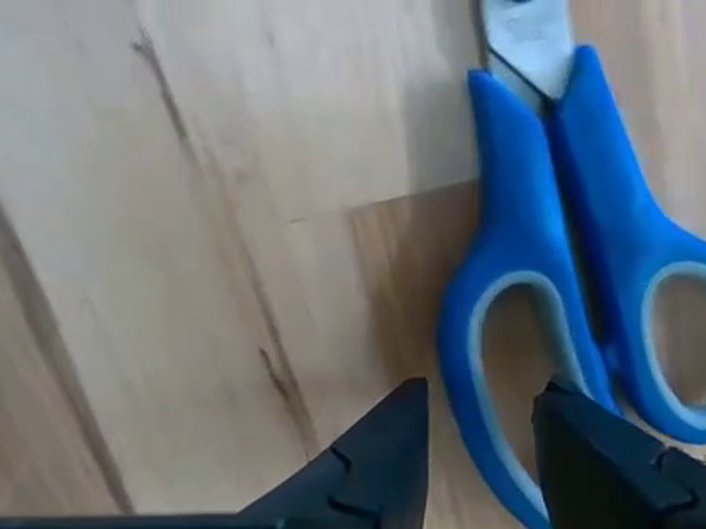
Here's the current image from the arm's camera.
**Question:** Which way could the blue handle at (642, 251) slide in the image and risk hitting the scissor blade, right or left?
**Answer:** Left.

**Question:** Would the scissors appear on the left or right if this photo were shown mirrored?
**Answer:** Left.

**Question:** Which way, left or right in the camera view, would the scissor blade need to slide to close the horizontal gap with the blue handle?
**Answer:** Right.

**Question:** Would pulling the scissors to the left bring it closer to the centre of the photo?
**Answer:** Yes.

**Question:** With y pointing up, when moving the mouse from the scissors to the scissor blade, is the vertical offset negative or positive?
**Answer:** Positive.

